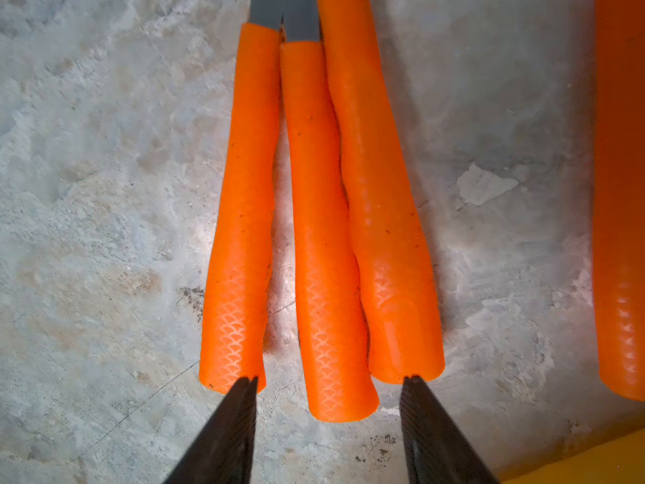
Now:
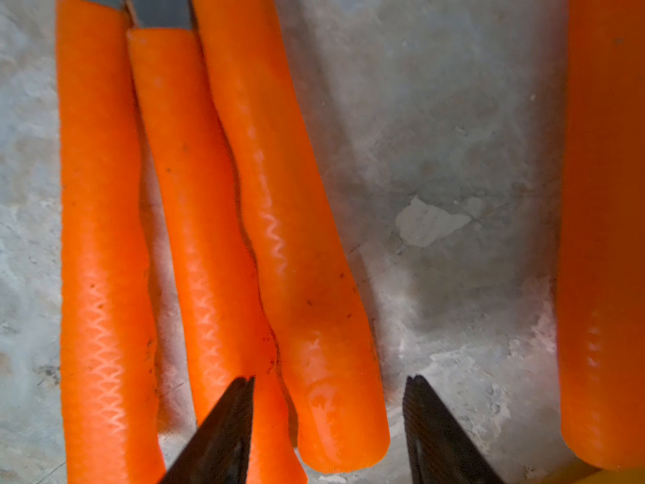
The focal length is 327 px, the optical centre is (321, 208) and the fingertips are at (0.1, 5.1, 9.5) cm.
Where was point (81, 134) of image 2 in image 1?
[246, 110]
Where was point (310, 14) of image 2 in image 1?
[400, 29]
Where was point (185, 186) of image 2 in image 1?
[307, 145]
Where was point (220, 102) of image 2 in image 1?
[334, 90]
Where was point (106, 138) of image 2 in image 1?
[260, 113]
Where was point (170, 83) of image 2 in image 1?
[303, 76]
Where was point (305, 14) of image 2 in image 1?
[397, 29]
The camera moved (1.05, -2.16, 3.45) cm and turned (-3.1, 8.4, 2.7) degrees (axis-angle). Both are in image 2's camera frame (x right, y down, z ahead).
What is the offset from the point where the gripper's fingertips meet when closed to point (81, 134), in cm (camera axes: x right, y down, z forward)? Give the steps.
Match in image 1: (246, 110)
Lens distortion: small
Without the rotation = (246, 110) rotated by (3.1, -8.4, -2.7) degrees = (186, 90)
Disparity in x = 186 - 81 = 105 px
Pixels from centre = 186 - 321 = -135 px
Depth = (focal length × move right - pixels from centre × move ahead) / disparity = (327 × 1.05 - (-135) × 3.45) / 105 = (343.35 - (-465.75)) / 105 = 809.1 / 105 = 7.7 cm
Right of the camera ≈ -5.7 cm
Down from the camera ≈ -1.6 cm
From the fingertips = (right, down, depth) - fingertips = (-5.7, -1.6, 7.7) - (0.1, 5.1, 9.5) = (-5.8, -6.7, -1.8) cm
Between the fingers? no
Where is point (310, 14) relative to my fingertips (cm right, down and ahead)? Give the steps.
Match in image 1: (400, 29)
Lens distortion: small
Without the rotation = (400, 29) rotated by (3.1, -8.4, -2.7) degrees = (343, 7)
Disparity in x = 343 - 310 = 33 px
Pixels from centre = 343 - 321 = 22 px
Depth = (focal length × move right - pixels from centre × move ahead) / disparity = (327 × 1.05 - 22 × 3.45) / 33 = (343.35 - 75.9) / 33 = 267.45 / 33 = 8.1 cm
Right of the camera ≈ -0.3 cm
Down from the camera ≈ -4.5 cm
From the fingertips = (right, down, depth) - fingertips = (-0.3, -4.5, 8.1) - (0.1, 5.1, 9.5) = (-0.4, -9.6, -1.4) cm
Between the fingers? no
